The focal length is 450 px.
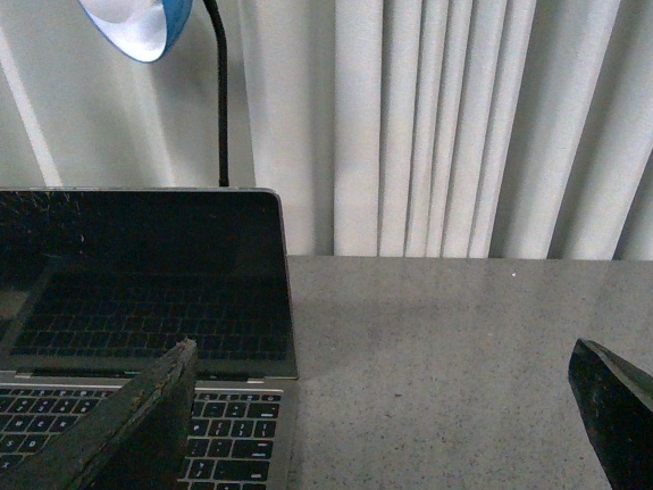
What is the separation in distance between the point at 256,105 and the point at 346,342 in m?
0.288

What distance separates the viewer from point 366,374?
0.434 metres

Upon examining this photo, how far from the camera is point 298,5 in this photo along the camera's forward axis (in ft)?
1.543

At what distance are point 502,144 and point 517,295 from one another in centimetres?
18.0

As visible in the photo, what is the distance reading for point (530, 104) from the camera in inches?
21.05

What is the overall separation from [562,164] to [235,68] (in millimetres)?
405

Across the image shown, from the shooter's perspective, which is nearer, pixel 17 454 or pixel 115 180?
pixel 17 454

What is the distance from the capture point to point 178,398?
3.45 inches

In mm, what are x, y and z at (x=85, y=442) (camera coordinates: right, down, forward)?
(-35, 29, 67)

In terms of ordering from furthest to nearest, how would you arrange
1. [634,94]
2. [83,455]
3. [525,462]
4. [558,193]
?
1. [558,193]
2. [634,94]
3. [525,462]
4. [83,455]

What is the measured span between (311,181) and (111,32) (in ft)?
0.900

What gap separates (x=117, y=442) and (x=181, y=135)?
0.530 meters

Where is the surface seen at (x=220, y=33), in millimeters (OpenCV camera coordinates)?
(-101, -203, 438)

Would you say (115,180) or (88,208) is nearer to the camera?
(88,208)

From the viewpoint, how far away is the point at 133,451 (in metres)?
0.073

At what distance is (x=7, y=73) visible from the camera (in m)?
0.513

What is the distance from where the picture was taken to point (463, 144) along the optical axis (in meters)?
0.530

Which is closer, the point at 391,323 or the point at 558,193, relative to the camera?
the point at 391,323

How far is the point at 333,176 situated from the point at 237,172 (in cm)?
12.5

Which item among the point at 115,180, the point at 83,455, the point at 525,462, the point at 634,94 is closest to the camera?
the point at 83,455

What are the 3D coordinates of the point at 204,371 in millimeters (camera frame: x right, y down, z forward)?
(-112, 117, 419)

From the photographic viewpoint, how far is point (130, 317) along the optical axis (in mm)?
378

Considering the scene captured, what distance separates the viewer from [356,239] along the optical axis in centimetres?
61.3
